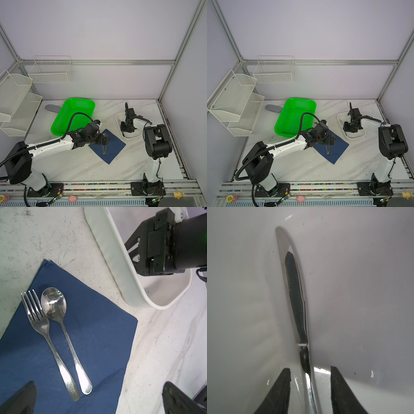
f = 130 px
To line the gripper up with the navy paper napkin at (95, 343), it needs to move 0.3 in left.
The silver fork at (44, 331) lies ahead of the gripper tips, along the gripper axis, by 3.7 in.
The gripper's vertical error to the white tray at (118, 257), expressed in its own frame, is 3.0 in up.
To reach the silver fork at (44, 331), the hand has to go left.
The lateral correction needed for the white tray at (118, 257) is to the right.
